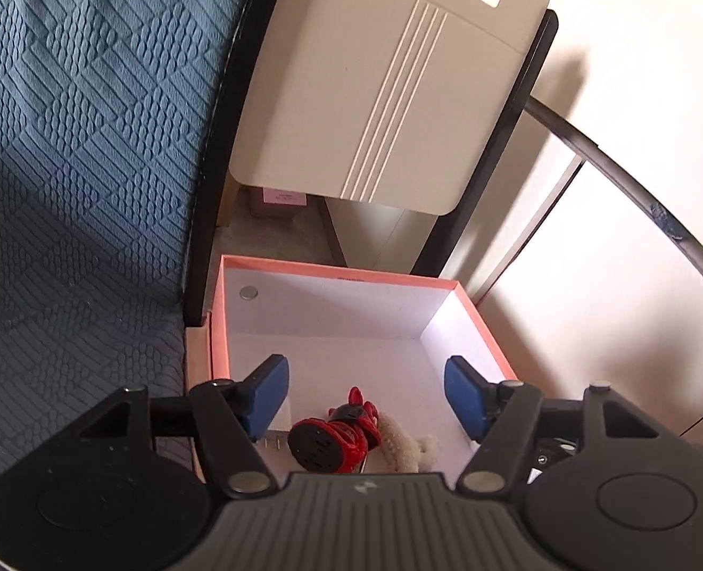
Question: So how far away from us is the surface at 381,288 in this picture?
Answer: 18.8 inches.

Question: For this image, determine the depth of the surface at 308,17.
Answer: 11.5 inches.

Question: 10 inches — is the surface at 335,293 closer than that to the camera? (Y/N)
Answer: N.

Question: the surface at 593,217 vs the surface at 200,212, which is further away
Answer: The surface at 593,217.

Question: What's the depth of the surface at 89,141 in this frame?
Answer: 12.1 inches.

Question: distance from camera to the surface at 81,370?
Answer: 13.4 inches.

